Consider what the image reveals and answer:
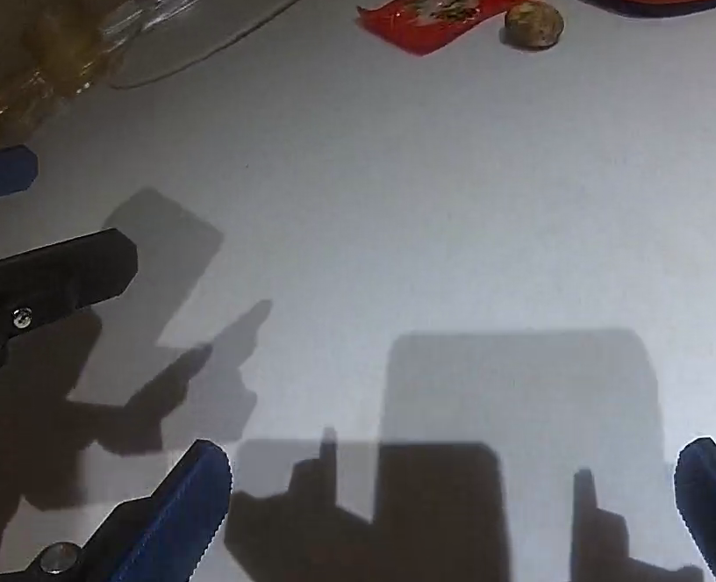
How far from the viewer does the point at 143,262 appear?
0.938 feet

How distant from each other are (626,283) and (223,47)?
37.4 cm

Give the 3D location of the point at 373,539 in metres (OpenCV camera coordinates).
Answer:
(0.003, 0.084, 0.170)

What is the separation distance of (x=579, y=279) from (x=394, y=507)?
0.371 ft

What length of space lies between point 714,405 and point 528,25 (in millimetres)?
237

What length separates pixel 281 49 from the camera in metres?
0.383

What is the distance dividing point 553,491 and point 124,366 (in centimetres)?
20.1

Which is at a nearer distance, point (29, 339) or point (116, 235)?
point (116, 235)

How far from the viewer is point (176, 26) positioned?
1.609 feet

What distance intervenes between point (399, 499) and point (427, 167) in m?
0.159

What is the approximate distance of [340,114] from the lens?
30.7 centimetres

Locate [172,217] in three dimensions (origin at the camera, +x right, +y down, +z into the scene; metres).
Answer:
(-0.109, -0.042, 0.300)

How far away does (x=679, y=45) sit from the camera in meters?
0.270

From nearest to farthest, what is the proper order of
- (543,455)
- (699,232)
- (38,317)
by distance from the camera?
1. (38,317)
2. (543,455)
3. (699,232)

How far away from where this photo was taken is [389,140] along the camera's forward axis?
28.1cm

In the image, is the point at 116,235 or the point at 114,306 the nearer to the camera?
the point at 116,235

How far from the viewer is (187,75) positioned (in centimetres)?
40.8

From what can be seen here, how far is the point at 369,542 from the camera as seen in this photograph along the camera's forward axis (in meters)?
0.170

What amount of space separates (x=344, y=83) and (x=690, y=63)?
21.6 centimetres

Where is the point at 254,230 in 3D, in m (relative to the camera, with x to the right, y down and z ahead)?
(-0.053, -0.030, 0.271)

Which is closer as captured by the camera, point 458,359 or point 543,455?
point 543,455

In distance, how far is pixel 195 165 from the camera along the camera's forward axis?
1.060ft

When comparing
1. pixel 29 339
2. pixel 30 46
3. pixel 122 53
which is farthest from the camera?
pixel 122 53
